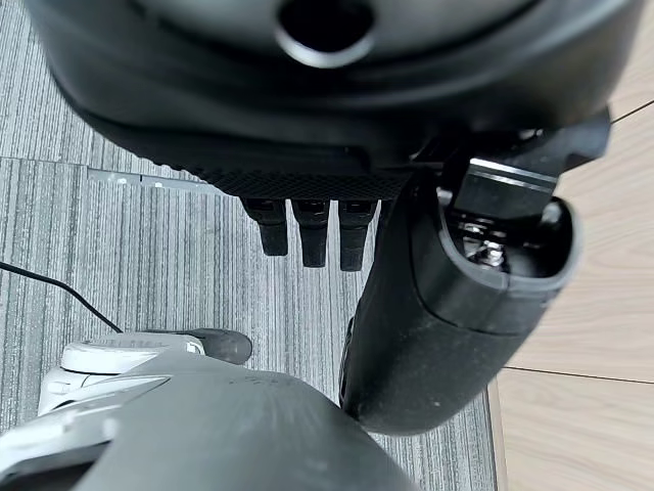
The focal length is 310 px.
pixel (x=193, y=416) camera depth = 3.4 inches
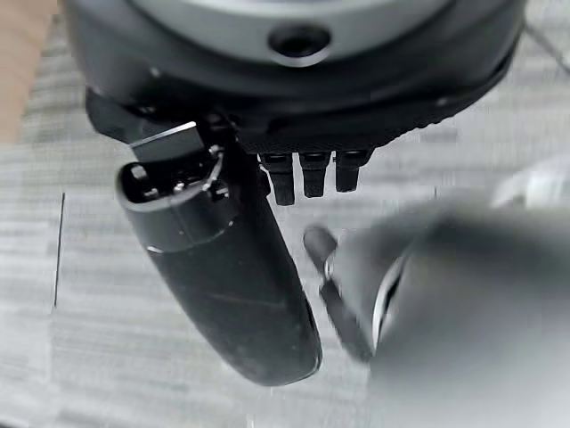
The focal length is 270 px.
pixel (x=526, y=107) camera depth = 20.8 inches
